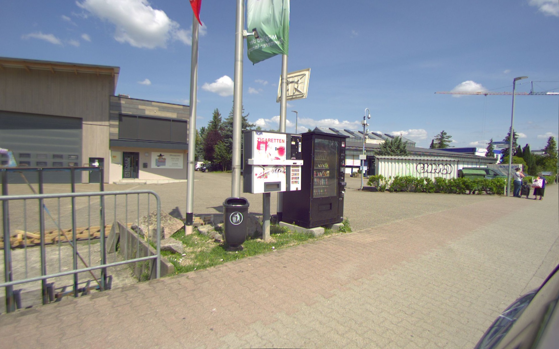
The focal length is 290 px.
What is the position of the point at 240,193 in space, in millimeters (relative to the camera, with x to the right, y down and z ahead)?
(-586, 364, 4801)

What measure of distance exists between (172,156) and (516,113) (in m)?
27.1

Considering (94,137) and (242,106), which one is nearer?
(242,106)

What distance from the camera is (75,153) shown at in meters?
25.0

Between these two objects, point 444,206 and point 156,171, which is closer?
point 444,206

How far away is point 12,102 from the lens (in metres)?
22.5

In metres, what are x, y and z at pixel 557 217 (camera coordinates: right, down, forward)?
(8.75, 1.38, 8.98)

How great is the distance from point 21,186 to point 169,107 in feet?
43.4

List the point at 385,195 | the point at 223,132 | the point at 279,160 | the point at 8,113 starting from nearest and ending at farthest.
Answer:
the point at 279,160
the point at 385,195
the point at 8,113
the point at 223,132

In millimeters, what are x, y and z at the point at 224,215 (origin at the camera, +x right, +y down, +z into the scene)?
(-1538, 1285, 8677)

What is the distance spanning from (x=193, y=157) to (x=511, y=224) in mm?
8213

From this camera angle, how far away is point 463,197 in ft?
44.4

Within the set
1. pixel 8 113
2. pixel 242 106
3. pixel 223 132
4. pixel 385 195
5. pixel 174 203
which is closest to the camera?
pixel 242 106

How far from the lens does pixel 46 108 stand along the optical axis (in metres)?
23.5

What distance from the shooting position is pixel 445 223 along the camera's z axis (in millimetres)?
7211

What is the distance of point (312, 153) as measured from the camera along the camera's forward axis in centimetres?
560

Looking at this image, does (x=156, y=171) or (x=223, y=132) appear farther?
(x=223, y=132)

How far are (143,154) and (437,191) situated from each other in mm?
24645

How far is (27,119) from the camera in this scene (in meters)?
23.2

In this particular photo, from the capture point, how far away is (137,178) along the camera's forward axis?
26.7 meters

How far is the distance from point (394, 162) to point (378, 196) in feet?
16.1

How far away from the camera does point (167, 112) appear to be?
28349 millimetres

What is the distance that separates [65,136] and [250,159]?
26.5 metres
